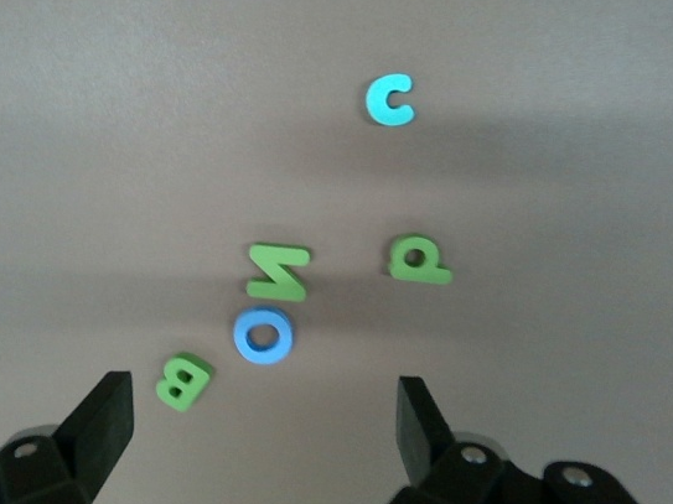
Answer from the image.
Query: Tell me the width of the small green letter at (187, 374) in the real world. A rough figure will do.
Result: About 1 in.
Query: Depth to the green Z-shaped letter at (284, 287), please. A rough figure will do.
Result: About 10 in.
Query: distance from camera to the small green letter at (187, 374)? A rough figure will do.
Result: About 11 in.
